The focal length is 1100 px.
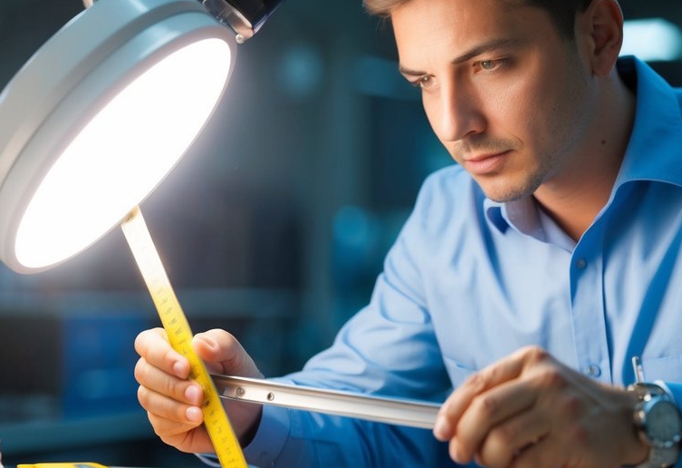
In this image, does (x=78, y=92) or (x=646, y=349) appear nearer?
(x=78, y=92)

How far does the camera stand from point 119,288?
4.58 m

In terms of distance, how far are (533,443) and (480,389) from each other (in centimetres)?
6

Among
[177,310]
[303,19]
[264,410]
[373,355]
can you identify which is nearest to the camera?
[177,310]

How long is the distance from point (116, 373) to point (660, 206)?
8.77 ft

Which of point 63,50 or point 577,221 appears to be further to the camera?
point 577,221

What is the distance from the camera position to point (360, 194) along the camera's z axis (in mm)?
8135

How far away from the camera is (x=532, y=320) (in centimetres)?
154

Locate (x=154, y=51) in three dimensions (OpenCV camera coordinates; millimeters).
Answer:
(-141, -138, 842)

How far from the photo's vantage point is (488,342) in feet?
5.24

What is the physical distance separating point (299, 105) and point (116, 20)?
6.65m

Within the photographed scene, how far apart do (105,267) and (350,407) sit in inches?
147

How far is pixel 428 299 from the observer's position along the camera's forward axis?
1673mm

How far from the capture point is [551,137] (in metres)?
1.41

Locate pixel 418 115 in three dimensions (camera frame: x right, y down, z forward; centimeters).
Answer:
(67, -102, 949)

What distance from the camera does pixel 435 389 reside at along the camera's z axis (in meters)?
1.74

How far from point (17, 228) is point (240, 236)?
477cm

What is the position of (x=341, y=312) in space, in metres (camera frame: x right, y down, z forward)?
(0.01, 0.48, 6.82)

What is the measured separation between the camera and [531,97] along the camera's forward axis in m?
1.37

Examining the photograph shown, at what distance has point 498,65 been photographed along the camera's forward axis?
1.35m

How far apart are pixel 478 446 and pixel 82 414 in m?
2.95

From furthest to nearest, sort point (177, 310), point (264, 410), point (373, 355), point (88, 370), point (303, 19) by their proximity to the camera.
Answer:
1. point (303, 19)
2. point (88, 370)
3. point (373, 355)
4. point (264, 410)
5. point (177, 310)

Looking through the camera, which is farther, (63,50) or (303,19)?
(303,19)
